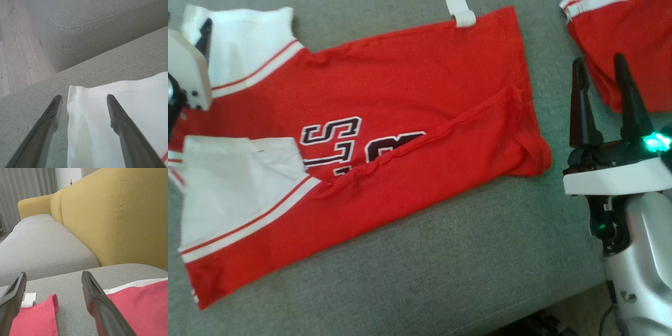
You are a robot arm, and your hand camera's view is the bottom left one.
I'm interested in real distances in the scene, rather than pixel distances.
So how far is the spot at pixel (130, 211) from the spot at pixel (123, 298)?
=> 0.354 m
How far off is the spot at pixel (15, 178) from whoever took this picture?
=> 2.973 m
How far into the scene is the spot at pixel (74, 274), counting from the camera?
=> 0.409 m
